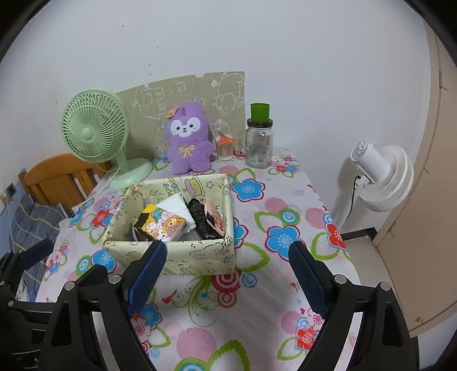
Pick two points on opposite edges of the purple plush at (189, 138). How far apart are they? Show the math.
Physical size ≈ 12.1 cm
Edges: (168, 143), (208, 134)
Apparent size = √((208 - 168)² + (143 - 134)²) = 41 px
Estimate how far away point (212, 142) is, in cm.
55.7
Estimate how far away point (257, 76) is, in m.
0.461
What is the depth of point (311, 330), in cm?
17.8
